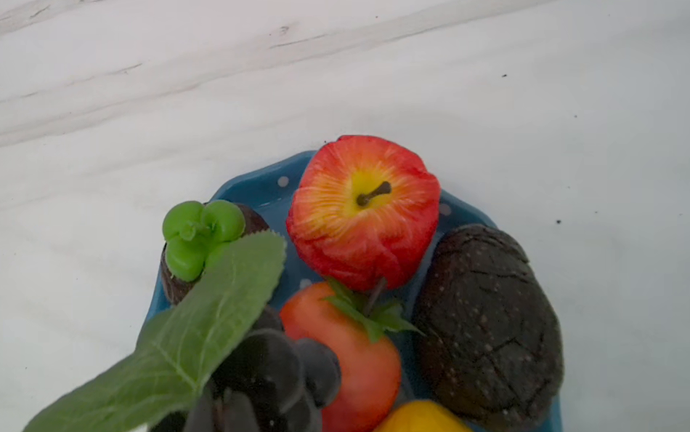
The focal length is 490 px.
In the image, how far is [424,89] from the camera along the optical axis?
33.8 centimetres

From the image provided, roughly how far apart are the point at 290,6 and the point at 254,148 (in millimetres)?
122

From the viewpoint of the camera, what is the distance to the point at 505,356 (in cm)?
21.4

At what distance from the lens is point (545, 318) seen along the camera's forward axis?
219 millimetres

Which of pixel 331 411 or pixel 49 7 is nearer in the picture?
pixel 331 411

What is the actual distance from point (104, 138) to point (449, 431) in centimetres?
27.2

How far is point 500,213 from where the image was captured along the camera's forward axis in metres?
0.305

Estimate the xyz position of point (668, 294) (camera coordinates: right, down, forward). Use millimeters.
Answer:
(148, 32, 289)

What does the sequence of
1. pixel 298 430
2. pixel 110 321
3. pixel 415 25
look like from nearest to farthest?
1. pixel 298 430
2. pixel 110 321
3. pixel 415 25

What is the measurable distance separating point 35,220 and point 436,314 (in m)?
0.263

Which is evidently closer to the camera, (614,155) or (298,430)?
(298,430)

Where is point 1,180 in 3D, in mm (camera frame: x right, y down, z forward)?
(-254, -22, 314)

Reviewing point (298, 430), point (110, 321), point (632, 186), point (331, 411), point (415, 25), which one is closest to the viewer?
point (298, 430)

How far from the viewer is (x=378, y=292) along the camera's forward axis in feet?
0.774

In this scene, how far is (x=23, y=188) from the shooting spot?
0.312 metres

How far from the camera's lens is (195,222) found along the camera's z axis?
0.226 metres

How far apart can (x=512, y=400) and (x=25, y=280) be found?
0.909ft

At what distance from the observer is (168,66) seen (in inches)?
13.84

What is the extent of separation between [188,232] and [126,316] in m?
0.098

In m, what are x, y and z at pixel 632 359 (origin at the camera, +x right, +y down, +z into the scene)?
(0.126, 0.059, 0.278)

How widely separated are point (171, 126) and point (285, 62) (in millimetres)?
95

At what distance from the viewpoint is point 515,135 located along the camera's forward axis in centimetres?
32.4
